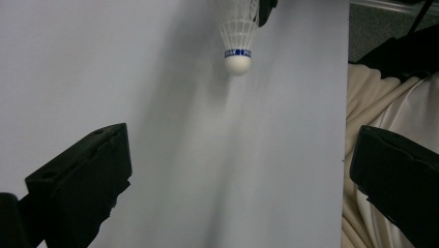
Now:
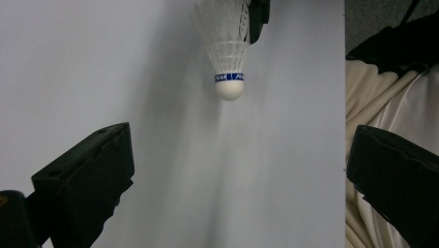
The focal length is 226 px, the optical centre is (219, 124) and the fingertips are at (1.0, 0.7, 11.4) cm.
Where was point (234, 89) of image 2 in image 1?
[242, 64]
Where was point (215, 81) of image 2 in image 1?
[225, 56]
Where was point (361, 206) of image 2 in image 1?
[360, 202]
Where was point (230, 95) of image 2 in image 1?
[238, 70]
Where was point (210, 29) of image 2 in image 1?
[223, 8]
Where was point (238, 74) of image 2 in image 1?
[246, 51]
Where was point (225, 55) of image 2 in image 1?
[235, 32]
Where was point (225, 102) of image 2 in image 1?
[233, 78]
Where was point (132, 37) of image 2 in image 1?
[150, 24]
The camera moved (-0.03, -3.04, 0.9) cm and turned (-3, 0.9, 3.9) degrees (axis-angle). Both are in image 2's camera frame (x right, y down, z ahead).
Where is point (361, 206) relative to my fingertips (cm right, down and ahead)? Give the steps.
Same point in image 1: (360, 202)
Lens distortion: small
Corrected for the turn = (360, 202) rotated by (3, -0.9, -3.9) degrees = (357, 179)
Parallax in y = 179 - 206 = -27 px
Pixels from centre = 179 - 124 = 55 px
Depth = (focal length * move down - pixels from centre * move ahead) / parallax = (226 * (-3.04) - 55 * 0.9) / (-27) = (-687.04 - 49.5) / (-27) = -736.54 / (-27) = 27.3 cm
Right of the camera: about 17.4 cm
Down from the camera: about 10.0 cm
From the fingertips = (right, down, depth) - fingertips = (17.4, 10.0, 27.3) - (1.0, 0.7, 11.4) = (16.4, 9.3, 15.9) cm
Between the fingers? no
